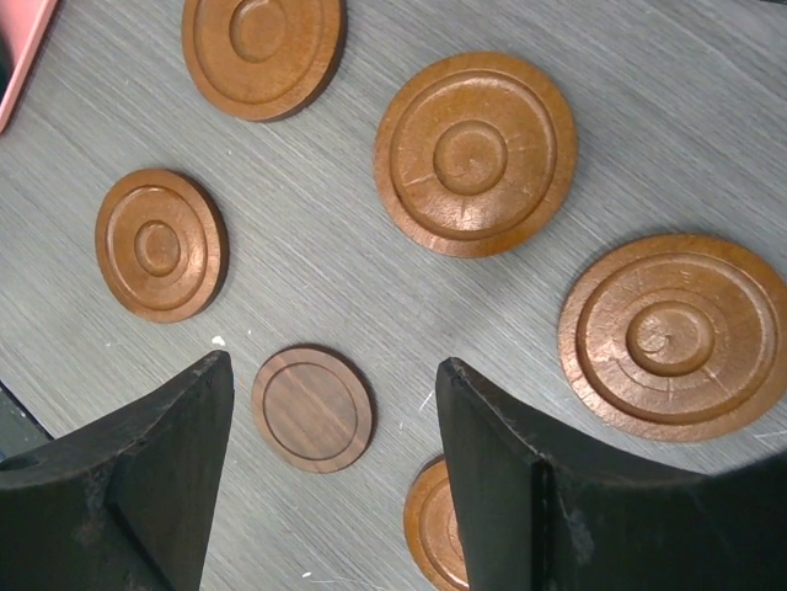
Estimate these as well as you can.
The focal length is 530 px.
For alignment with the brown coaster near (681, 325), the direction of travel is right.
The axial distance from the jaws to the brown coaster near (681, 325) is 8.3 centimeters.
